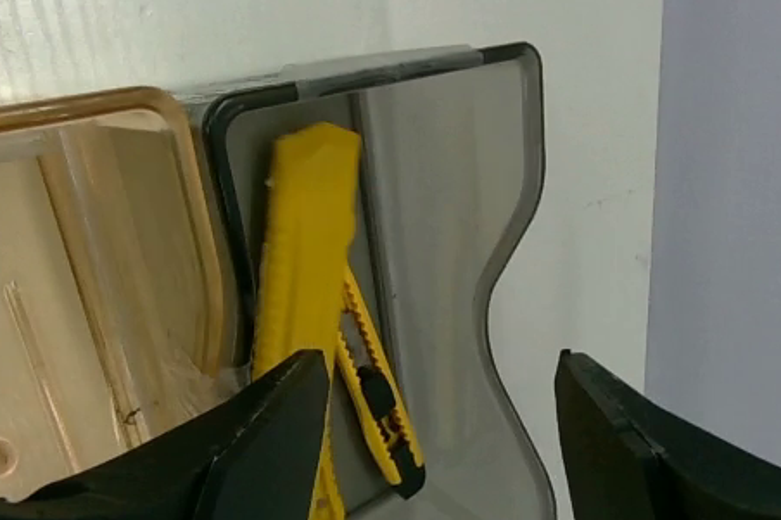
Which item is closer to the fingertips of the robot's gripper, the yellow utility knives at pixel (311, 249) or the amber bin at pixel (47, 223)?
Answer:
the yellow utility knives
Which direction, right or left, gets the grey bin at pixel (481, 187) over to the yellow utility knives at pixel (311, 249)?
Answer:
left
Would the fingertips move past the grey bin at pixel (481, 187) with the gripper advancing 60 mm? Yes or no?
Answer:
no
